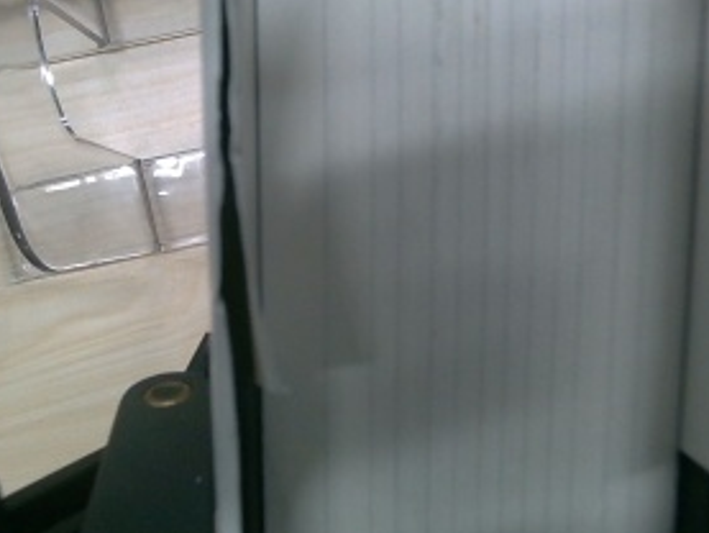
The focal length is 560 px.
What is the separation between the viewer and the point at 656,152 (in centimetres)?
6.0

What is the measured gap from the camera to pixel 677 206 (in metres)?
0.06

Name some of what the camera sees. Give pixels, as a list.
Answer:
- clear rack [60, 188]

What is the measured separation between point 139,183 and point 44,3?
92 mm

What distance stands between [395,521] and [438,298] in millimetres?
26

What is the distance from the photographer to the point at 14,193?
262mm

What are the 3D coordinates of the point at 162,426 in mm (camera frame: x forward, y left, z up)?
(69, 24, -20)

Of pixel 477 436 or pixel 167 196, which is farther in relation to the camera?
pixel 167 196

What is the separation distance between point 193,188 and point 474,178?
0.23 meters

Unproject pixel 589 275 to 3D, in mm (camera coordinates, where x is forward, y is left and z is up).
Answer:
(61, -26, -1)

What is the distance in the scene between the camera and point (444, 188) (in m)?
0.06

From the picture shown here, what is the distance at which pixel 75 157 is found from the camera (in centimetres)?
26.3

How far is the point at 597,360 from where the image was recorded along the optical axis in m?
0.06

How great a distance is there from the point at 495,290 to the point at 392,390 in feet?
0.05

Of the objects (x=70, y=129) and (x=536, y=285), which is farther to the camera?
(x=70, y=129)

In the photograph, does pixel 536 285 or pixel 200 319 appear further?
pixel 200 319

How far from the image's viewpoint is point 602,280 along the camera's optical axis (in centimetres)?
6.2

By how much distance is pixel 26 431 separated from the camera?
0.901ft
